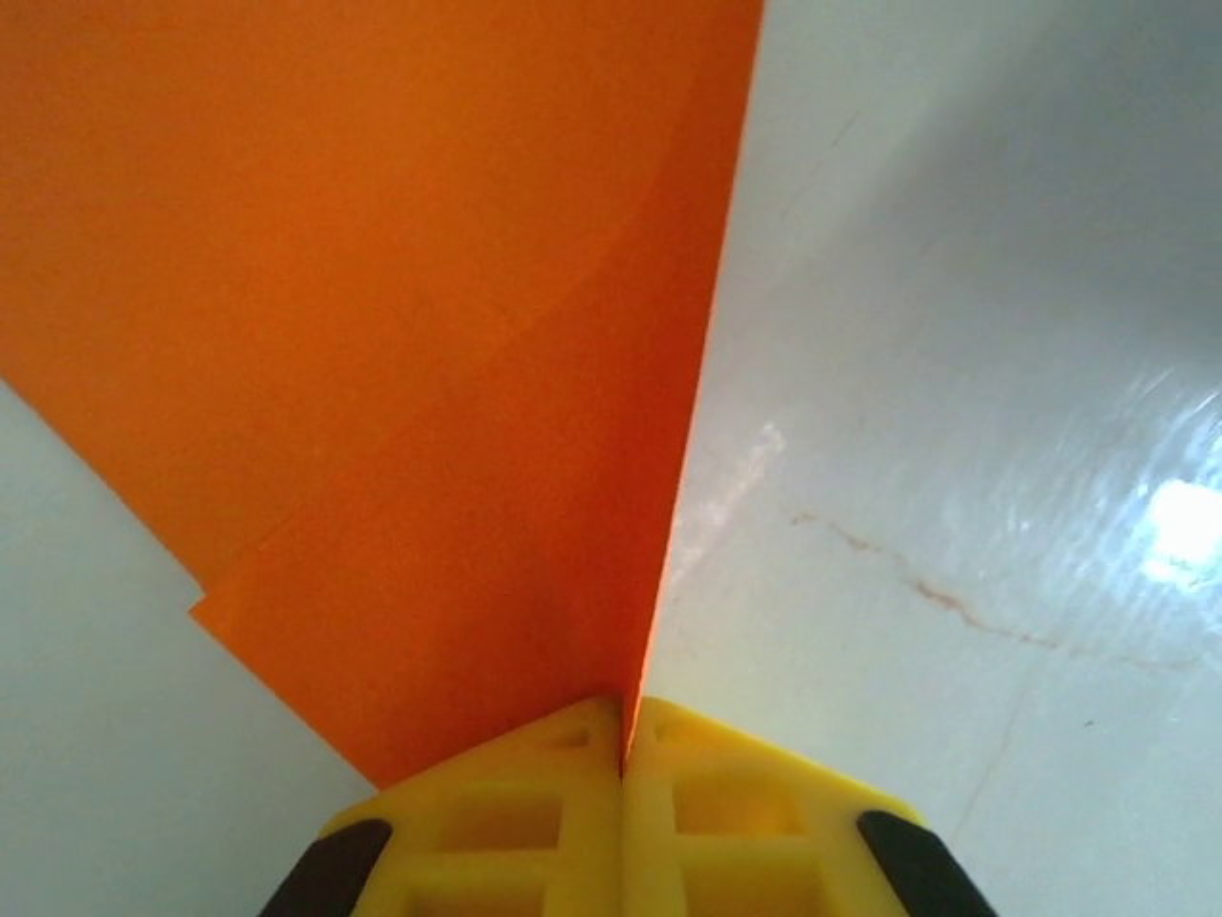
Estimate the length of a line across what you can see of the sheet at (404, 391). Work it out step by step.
Real size ~ 7.1 cm
Edge pixels: (16, 391), (695, 391)
Size in the image = 695 - 16 = 679 px
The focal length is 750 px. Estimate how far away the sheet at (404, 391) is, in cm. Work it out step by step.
Depth = focal length * real size / size in the image = 750 * 7.1 / 679 = 7.8 cm
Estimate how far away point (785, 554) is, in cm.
10.3
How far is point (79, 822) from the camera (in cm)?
7.7
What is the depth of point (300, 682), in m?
0.08
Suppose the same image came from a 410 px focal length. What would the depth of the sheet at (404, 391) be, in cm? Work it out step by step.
Depth = focal length * real size / size in the image = 410 * 7.1 / 679 = 4.3 cm
